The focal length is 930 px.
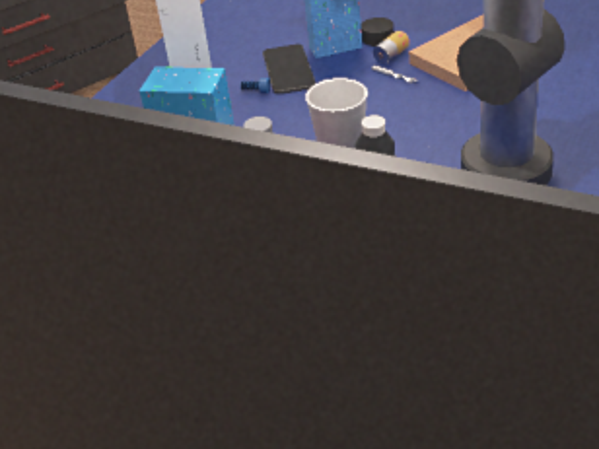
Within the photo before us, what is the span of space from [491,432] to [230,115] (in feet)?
2.104

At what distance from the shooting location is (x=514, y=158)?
3.949 ft

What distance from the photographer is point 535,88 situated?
1.152m

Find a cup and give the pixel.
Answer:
(341, 121)

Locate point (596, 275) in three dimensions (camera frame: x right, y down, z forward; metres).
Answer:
(0.219, 0.037, 0.679)

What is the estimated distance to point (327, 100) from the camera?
4.271ft

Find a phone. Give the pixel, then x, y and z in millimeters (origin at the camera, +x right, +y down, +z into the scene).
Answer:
(288,69), at (-17, -257, 1522)

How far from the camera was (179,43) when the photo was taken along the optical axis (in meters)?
1.280

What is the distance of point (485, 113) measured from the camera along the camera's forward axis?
1.185 meters

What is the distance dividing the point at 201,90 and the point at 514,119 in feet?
1.356

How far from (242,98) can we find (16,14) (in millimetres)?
1313

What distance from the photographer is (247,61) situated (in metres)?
1.572

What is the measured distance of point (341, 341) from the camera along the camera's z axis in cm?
85.9

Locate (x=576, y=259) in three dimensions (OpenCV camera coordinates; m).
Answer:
(0.204, 0.026, 0.678)

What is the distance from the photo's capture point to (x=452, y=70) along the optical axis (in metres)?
1.437
